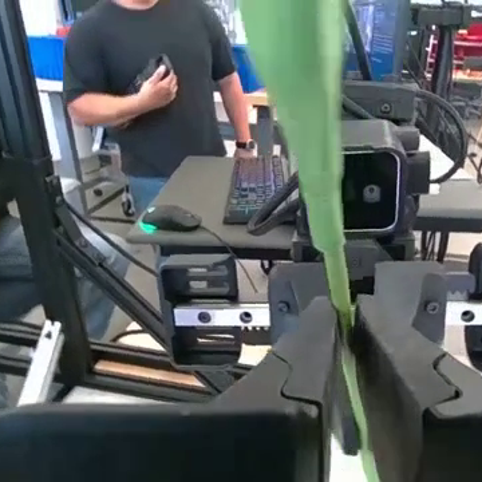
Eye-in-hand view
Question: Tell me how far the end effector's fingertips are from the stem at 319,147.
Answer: The fingertips are 5.0 centimetres from the stem at 319,147.

